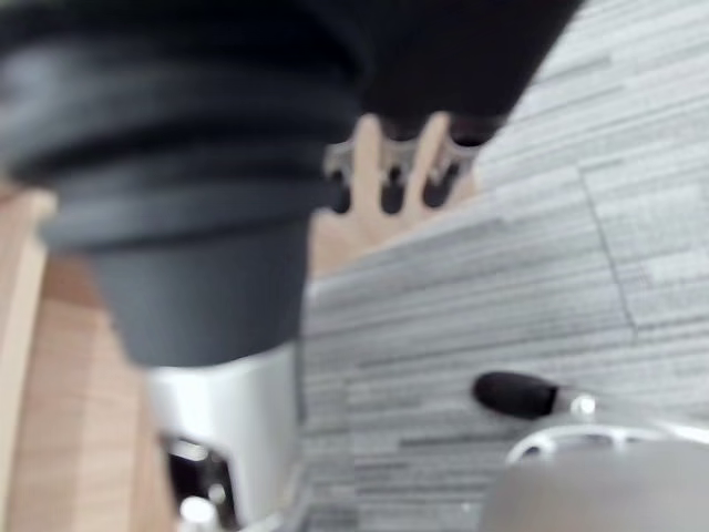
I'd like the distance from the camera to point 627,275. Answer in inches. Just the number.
20.8
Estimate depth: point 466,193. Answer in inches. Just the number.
26.2
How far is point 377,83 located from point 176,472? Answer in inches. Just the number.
3.2
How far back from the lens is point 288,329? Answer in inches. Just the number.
2.4
